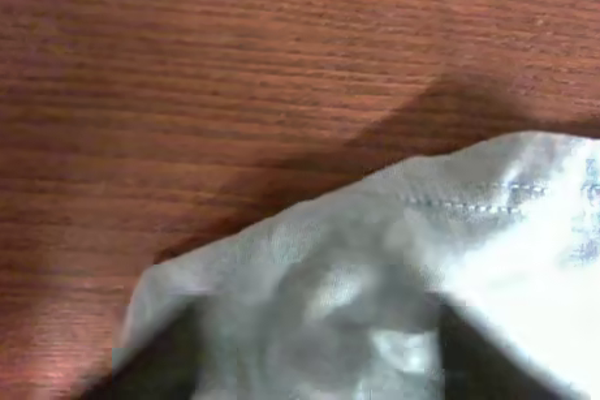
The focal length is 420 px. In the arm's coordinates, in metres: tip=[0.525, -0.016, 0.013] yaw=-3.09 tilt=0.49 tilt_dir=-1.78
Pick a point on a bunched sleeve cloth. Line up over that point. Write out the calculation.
Bunched sleeve cloth: pixel (490, 244)
Going straight down, the gripper lands at: (311, 301)
Error right in the picture ≈ 0.046 m
Error up in the picture ≈ 0.014 m
Picture right, in the arm's axes = (cos(yaw), sin(yaw)) = (cos(-3.09), sin(-3.09)) = (-0.999, -0.052)
Picture up, in the arm's axes = (-sin(yaw), cos(yaw)) = (0.052, -0.999)
Move = error right · picture right + error up · picture up = 0.046 · (-0.999, -0.052) + 0.014 · (0.052, -0.999) = (-0.045, -0.016) m
Goal = tip + move = (0.525, -0.016) + (-0.045, -0.016) = (0.480, -0.032) m
Distance to move = √((-0.045)² + (-0.016)²) = 0.048 m
Already lined up (within 0.02 m)? 0.048 ≥ 0.02, so no
